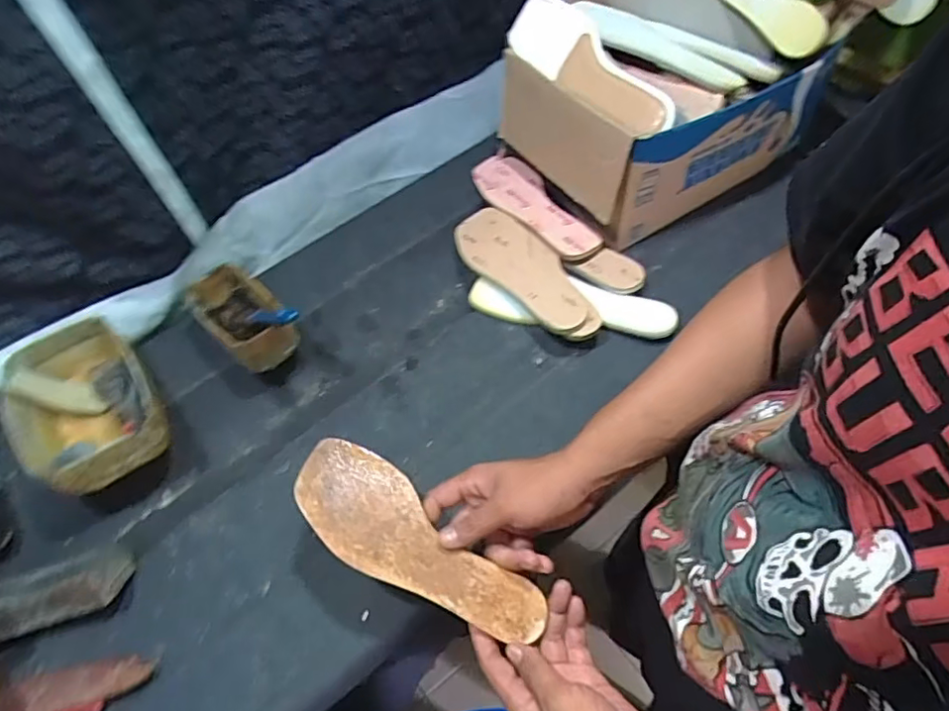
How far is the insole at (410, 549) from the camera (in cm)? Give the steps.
Edge pixels: (308, 455), (532, 644)
Actual size: about 24.5 cm
Size in the image = sqrt((532 - 308)^2 + (644 - 455)^2) = 293 px
Focal length: about 570 px
Depth = focal length * actual size / size in the image = 570 * 24.5 / 293 = 47.7 cm
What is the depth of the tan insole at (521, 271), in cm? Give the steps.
Edge pixels: (462, 221), (587, 318)
Actual size: about 19.8 cm
Size in the image = sqrt((587 - 462)^2 + (318 - 221)^2) = 158 px
Depth = focal length * actual size / size in the image = 570 * 19.8 / 158 = 71.4 cm
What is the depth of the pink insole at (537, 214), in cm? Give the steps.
Edge pixels: (480, 163), (586, 257)
Actual size: about 19.4 cm
Size in the image = sqrt((586 - 480)^2 + (257 - 163)^2) = 142 px
Depth = focal length * actual size / size in the image = 570 * 19.4 / 142 = 77.9 cm
